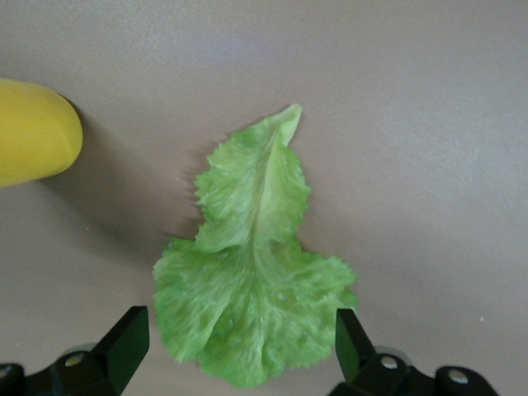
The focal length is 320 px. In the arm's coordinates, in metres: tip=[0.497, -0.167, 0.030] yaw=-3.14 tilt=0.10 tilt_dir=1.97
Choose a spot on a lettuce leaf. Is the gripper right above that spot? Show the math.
Lettuce leaf: at (252, 273)
Spot straight below the gripper: (245, 294)
Error right in the picture ≈ 0.004 m
Error up in the picture ≈ 0.013 m
Picture right, in the arm's axes = (cos(yaw), sin(yaw)) = (cos(-3.14), sin(-3.14)) = (-1.000, -0.002)
Picture up, in the arm's axes = (-sin(yaw), cos(yaw)) = (0.002, -1.000)
Move = error right × picture right + error up × picture up = 0.004 × (-1.000, -0.002) + 0.013 × (0.002, -1.000) = (-0.004, -0.013) m
New position = tip + move = (0.497, -0.167) + (-0.004, -0.013) = (0.493, -0.180) m
Distance to move = √((-0.004)² + (-0.013)²) = 0.014 m
Lined up (within 0.02 m)? 0.014 < 0.02, so yes
